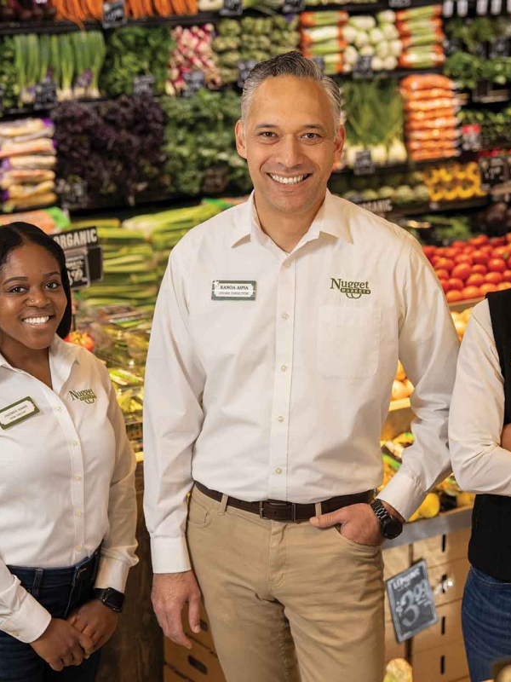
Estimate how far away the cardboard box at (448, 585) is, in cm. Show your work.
Endpoints: (449, 561), (449, 603)
Actual span ≈ 14.1 cm
Apparent span = 603 - 561 = 42 px
Focal length ≈ 1120 px
Depth = focal length × actual span / apparent span = 1120 × 14.1 / 42 = 376.0 cm
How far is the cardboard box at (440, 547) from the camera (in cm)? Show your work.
Endpoints: (412, 552), (468, 544)
Actual span ≈ 18.9 cm
Apparent span = √((468 - 412)² + (552 - 544)²) = 57 px
Depth = focal length × actual span / apparent span = 1120 × 18.9 / 57 = 371.4 cm
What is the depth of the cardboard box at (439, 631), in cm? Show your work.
Endpoints: (409, 642), (461, 626)
Actual span ≈ 17.8 cm
Apparent span = √((461 - 409)² + (642 - 626)²) = 54 px
Depth = focal length × actual span / apparent span = 1120 × 17.8 / 54 = 369.2 cm
